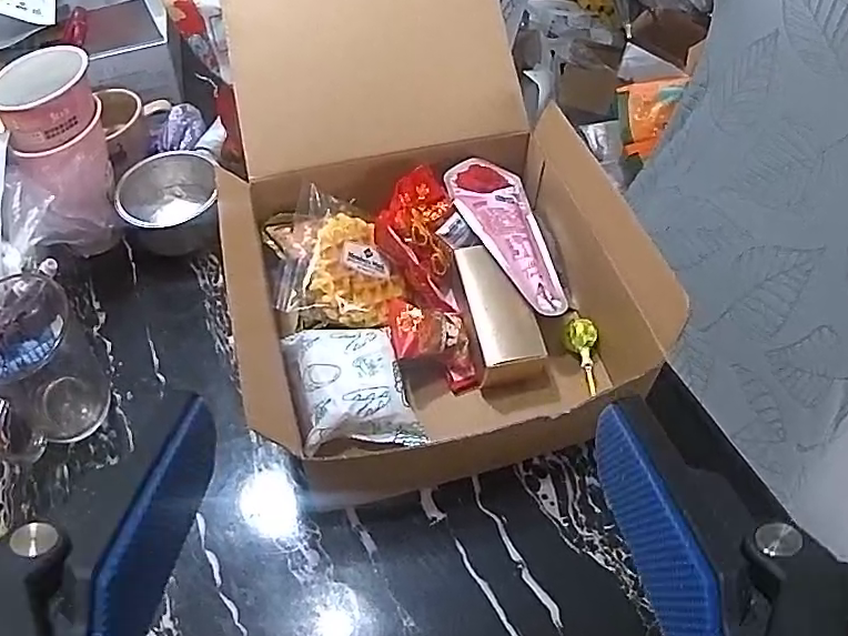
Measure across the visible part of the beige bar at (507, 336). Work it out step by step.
Physical span ≈ 9.7 cm
Opposite edges: (489, 253), (517, 382)
Span in the image = √((517 − 489)² + (382 − 253)²) = 132 px
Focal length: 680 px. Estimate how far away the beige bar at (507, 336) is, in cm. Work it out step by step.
Distance from the camera = focal length × physical span ÷ span in the image = 680 × 9.7 ÷ 132 = 50.0 cm
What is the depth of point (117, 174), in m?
0.586
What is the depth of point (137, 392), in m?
0.475
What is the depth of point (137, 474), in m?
0.088
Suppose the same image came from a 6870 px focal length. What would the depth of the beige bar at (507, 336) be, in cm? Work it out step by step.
Distance from the camera = focal length × physical span ÷ span in the image = 6870 × 9.7 ÷ 132 = 504.8 cm
